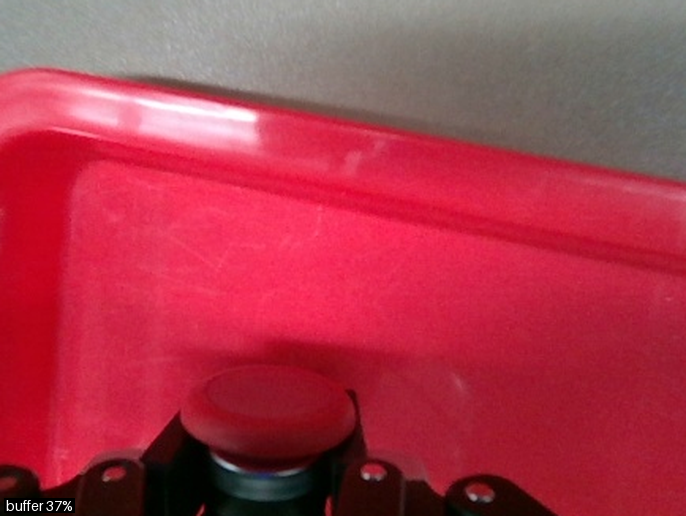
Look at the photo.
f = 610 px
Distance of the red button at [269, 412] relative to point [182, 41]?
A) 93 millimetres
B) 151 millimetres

A) 93 millimetres

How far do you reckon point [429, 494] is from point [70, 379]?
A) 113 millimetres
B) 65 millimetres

A) 113 millimetres

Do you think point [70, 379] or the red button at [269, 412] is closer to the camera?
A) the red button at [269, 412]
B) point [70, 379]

A) the red button at [269, 412]

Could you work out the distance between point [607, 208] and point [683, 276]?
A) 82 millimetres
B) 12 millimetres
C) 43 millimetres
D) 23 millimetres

C) 43 millimetres

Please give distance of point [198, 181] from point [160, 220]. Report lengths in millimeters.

16 millimetres

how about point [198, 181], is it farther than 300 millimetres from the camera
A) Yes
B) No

B) No

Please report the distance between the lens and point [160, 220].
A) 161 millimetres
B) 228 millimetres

A) 161 millimetres

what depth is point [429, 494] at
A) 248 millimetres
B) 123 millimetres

B) 123 millimetres

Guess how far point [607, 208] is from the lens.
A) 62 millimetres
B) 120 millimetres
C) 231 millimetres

B) 120 millimetres

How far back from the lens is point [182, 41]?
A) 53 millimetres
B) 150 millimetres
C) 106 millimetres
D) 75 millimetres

B) 150 millimetres

